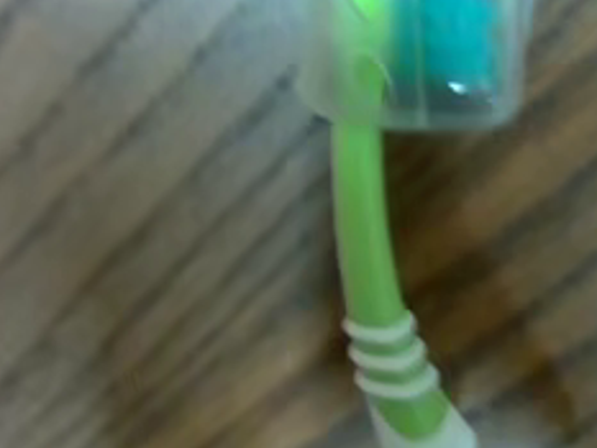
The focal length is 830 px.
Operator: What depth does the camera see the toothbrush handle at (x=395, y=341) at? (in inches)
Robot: around 4.0 inches
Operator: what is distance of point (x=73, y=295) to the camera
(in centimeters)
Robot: around 10.9 centimeters
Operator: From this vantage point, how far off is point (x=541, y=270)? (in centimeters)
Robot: around 10.1 centimeters
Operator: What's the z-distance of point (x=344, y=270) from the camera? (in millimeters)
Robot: around 102 millimeters
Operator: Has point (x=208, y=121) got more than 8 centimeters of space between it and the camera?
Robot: yes
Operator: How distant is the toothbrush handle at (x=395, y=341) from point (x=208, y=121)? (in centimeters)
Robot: around 3.5 centimeters
